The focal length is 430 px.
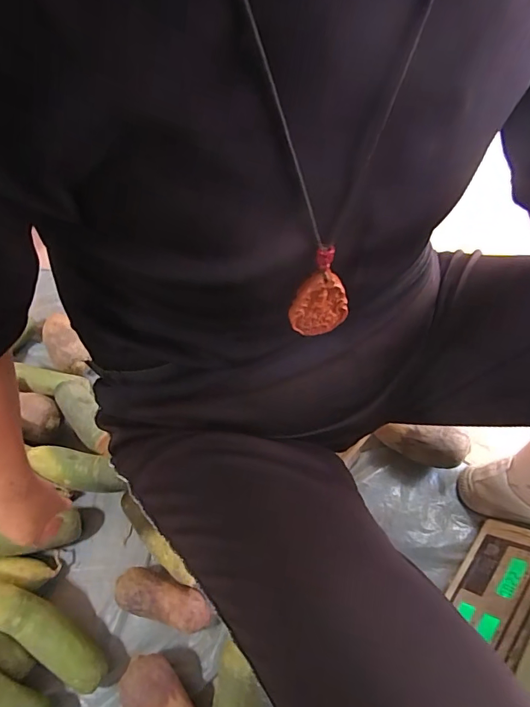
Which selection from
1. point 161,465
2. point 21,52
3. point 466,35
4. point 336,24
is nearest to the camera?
point 21,52

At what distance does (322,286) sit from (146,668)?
0.510 metres

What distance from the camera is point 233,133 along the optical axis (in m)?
0.175

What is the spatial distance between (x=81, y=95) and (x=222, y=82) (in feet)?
0.161

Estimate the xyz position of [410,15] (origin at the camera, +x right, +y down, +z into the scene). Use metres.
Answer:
(0.052, -0.120, 0.174)

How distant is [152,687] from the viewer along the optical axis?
1.509ft

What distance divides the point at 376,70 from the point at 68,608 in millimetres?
686

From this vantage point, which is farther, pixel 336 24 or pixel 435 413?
pixel 435 413

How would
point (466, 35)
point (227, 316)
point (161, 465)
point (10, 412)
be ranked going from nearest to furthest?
point (466, 35) → point (227, 316) → point (161, 465) → point (10, 412)

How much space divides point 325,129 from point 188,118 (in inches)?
2.28

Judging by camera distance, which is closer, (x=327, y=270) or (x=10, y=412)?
(x=327, y=270)

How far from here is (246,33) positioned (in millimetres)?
155

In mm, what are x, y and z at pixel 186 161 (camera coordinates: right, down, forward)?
(-32, -74, 179)

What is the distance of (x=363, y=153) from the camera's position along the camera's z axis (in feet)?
0.672

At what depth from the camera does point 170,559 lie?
0.556m

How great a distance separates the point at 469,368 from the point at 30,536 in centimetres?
47.6

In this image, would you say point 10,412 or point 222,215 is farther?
point 10,412

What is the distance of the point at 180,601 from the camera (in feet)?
1.728

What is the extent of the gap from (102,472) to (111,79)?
56.4 centimetres

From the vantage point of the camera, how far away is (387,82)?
0.616ft

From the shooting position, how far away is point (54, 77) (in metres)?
0.153

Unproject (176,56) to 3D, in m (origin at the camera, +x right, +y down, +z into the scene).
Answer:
(-0.030, -0.097, 0.155)

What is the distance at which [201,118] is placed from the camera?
0.169m
